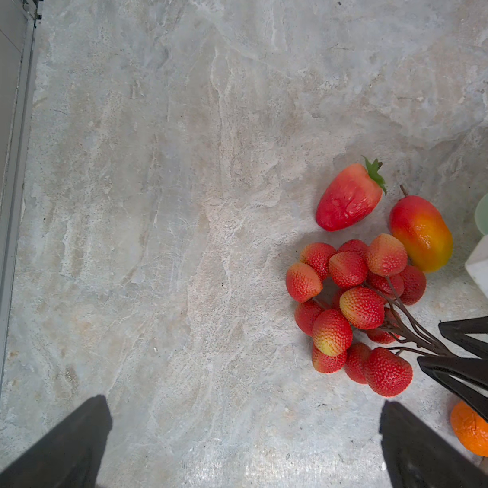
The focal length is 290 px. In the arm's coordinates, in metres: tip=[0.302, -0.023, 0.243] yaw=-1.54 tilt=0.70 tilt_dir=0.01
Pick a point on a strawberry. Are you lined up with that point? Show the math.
Strawberry: at (351, 197)
Where the gripper would land if lowered straight down: (246, 332)
Error right in the picture: about 0.112 m
Error up in the picture: about 0.133 m
Picture right, in the arm's axes = (cos(yaw), sin(yaw)) = (cos(-1.54), sin(-1.54)) = (0.031, -1.000)
Picture up, in the arm's axes = (-sin(yaw), cos(yaw)) = (1.000, 0.031)
Move = error right * picture right + error up * picture up = 0.112 * (0.031, -1.000) + 0.133 * (1.000, 0.031) = (0.136, -0.108) m
Target = tip + move = (0.302, -0.023) + (0.136, -0.108) = (0.438, -0.131) m
Distance to move = sqrt(0.136^2 + (-0.108)^2) = 0.174 m
Lined up (within 0.02 m)? 0.174 >= 0.02, so no
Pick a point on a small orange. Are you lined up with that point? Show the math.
Small orange: at (478, 437)
Where the gripper would land if lowered straight down: (246, 332)
Error right in the picture: about 0.230 m
Error up in the picture: about -0.092 m
Picture right, in the arm's axes = (cos(yaw), sin(yaw)) = (cos(-1.54), sin(-1.54)) = (0.031, -1.000)
Picture up, in the arm's axes = (-sin(yaw), cos(yaw)) = (1.000, 0.031)
Move = error right * picture right + error up * picture up = 0.230 * (0.031, -1.000) + (-0.092) * (1.000, 0.031) = (-0.085, -0.233) m
Target = tip + move = (0.302, -0.023) + (-0.085, -0.233) = (0.217, -0.256) m
Distance to move = sqrt((-0.085)^2 + (-0.233)^2) = 0.248 m
Lined up (within 0.02 m)? 0.248 >= 0.02, so no
